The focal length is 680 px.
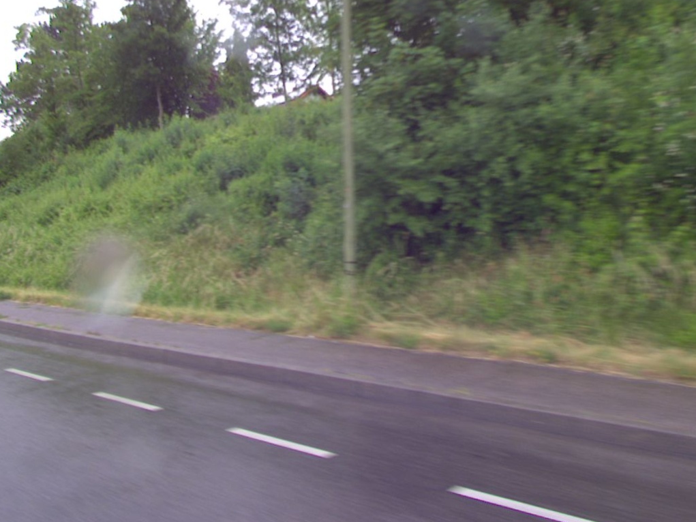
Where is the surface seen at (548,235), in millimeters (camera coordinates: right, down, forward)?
(2800, -358, 9797)

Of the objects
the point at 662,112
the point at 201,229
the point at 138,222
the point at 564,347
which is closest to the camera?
the point at 564,347

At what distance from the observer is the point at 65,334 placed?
32.4 feet

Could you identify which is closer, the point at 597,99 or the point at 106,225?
the point at 597,99

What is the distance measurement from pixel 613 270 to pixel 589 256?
0.36 meters

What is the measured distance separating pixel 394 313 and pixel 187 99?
27.5 metres

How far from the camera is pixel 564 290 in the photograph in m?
8.66

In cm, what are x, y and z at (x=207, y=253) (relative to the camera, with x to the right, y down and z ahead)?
(-301, -15, 1433)

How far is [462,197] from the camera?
10.1m

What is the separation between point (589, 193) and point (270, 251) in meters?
6.75

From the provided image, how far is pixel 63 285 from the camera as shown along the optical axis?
15802mm

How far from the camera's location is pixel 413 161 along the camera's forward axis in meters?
9.98

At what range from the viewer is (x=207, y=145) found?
1997cm

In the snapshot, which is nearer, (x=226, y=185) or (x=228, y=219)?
(x=228, y=219)

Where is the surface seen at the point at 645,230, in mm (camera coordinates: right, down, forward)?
(3500, -354, 8307)

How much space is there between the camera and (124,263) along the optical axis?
15074 millimetres

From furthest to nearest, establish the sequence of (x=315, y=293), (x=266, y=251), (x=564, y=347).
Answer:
1. (x=266, y=251)
2. (x=315, y=293)
3. (x=564, y=347)

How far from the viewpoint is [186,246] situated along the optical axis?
48.6 ft

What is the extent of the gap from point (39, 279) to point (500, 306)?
12.2m

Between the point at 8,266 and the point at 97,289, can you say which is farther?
the point at 8,266

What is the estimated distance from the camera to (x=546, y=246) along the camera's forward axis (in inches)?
381

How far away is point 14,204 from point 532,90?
65.7 ft

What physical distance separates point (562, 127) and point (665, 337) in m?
3.39
